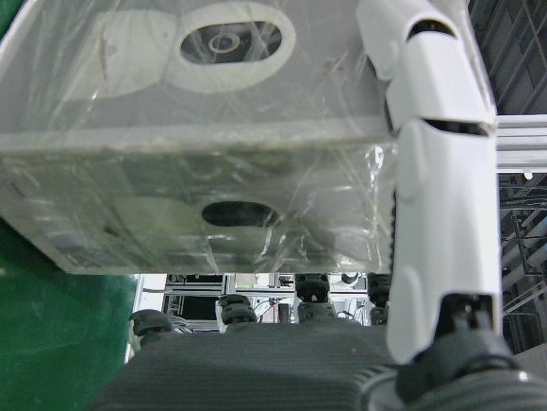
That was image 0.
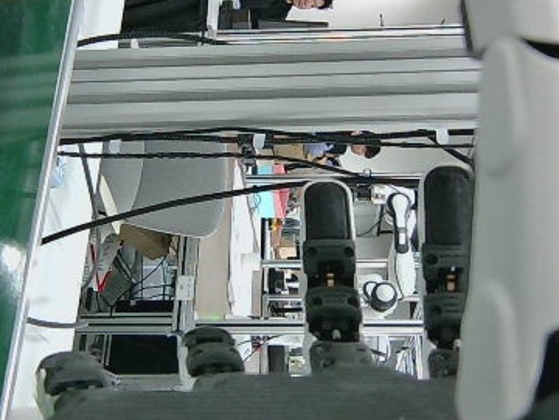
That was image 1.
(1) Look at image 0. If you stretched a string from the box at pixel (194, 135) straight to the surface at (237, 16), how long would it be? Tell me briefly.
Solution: About 4.8 centimeters, straight-line.
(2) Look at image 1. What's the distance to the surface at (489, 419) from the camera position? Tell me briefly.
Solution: Roughly 7.5 centimeters from the viewpoint.
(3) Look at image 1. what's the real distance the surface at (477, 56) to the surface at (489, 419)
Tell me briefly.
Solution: Straight line: 4.0 centimeters.
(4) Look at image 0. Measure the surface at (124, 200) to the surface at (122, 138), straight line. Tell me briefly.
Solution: Estimated: 2.3 centimeters.
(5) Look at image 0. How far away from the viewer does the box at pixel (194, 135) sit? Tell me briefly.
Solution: 10.8 centimeters from the camera.
